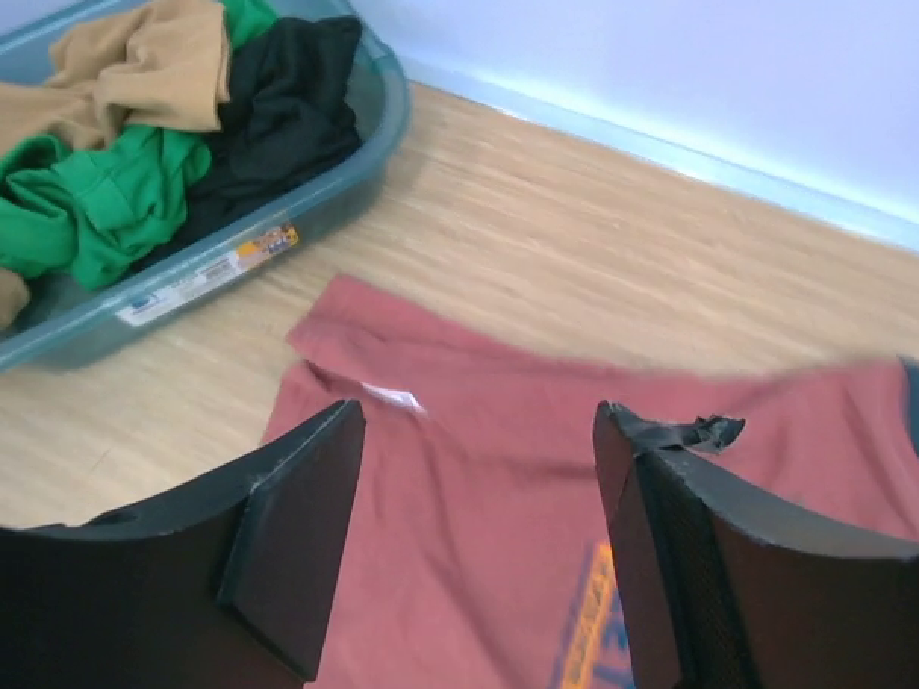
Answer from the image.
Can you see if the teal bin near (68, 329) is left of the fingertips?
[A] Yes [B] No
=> [A]
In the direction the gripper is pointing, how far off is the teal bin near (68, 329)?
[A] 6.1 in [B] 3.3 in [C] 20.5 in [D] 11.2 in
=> [A]
